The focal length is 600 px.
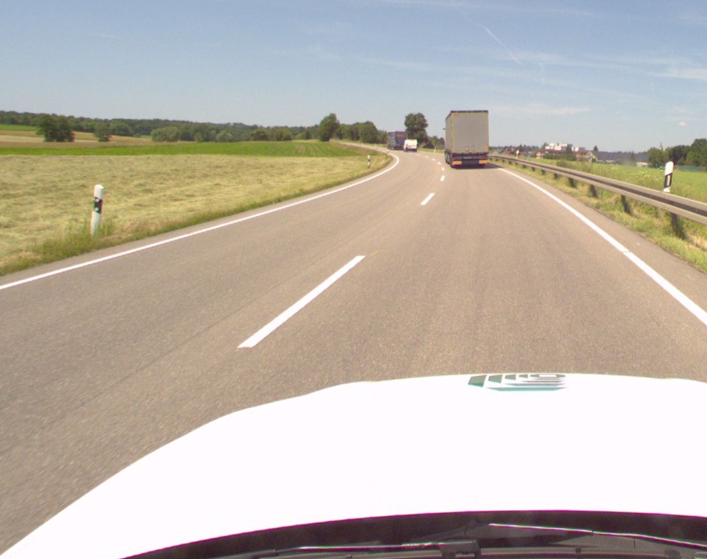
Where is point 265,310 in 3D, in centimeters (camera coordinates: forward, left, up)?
(648, 77, -26)

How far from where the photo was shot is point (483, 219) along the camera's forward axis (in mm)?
12585

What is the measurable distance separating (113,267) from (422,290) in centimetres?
483

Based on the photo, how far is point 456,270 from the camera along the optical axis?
7.66 meters

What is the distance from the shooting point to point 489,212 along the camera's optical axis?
13841 millimetres

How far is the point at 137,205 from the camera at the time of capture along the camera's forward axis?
83.1ft

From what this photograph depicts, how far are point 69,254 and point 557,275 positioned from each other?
7.50 meters

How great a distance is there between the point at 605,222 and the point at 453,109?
94.1 feet

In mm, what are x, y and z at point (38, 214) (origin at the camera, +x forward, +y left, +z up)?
(22444, 9680, 2306)

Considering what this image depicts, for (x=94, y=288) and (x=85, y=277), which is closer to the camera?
(x=94, y=288)

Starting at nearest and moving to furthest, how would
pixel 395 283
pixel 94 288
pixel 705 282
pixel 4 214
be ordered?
pixel 705 282, pixel 395 283, pixel 94 288, pixel 4 214

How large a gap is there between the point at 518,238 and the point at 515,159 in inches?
1314

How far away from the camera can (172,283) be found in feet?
26.6

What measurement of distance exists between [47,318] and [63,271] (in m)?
2.85

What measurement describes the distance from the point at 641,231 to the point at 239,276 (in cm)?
664

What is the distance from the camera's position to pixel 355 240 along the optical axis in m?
10.6

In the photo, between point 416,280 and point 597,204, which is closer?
point 416,280

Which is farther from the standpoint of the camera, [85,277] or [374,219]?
[374,219]

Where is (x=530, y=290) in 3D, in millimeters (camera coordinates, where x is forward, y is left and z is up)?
(6352, -1911, -162)

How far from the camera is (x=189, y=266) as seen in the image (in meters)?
9.23

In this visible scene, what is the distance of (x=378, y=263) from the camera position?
8.42 meters

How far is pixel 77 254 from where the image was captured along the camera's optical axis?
10.8 m

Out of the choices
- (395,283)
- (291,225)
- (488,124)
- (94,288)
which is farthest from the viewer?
(488,124)
